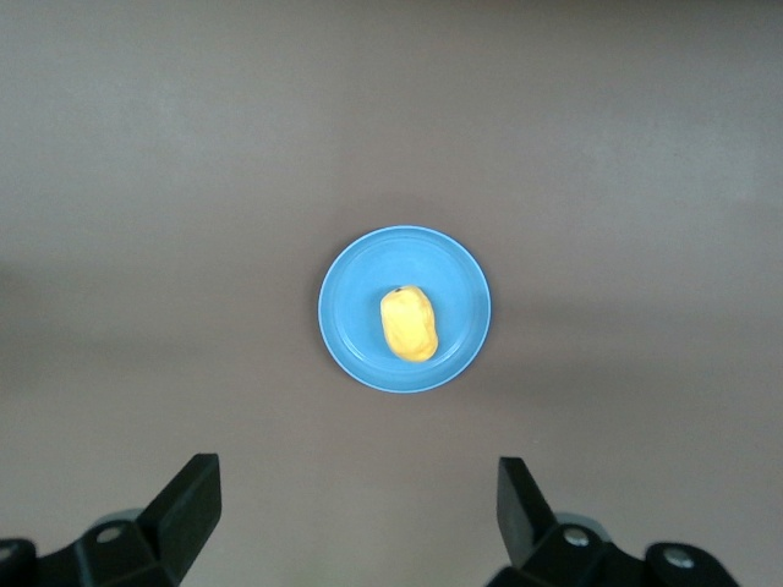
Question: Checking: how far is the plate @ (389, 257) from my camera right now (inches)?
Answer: 21.5 in

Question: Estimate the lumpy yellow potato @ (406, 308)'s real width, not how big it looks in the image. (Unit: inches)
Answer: 2.3 in

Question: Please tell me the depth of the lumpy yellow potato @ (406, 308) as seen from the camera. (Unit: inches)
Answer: 20.4 in

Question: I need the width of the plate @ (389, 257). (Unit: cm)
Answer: 19.6 cm

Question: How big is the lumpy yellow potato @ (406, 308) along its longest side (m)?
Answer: 0.085 m

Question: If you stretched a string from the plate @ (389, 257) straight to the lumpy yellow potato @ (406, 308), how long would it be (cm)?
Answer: 6.7 cm

